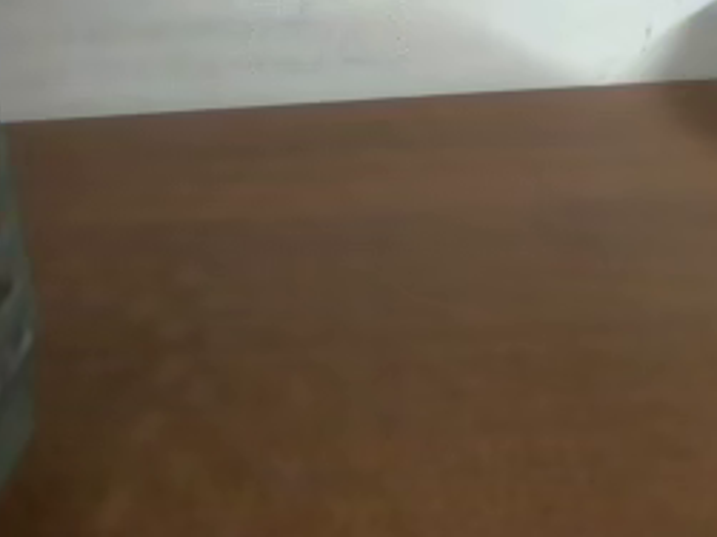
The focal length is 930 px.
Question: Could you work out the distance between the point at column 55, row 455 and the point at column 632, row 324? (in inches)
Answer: Roughly 9.5in.

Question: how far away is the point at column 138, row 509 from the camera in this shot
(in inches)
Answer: Its depth is about 13.3in.

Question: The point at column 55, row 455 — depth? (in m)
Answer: Estimated at 0.366m.

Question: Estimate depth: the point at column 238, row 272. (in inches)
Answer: Approximately 18.1in.

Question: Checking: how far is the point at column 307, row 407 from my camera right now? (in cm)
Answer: Somewhere near 37.4cm.

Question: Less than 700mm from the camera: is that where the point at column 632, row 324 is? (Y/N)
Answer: Y

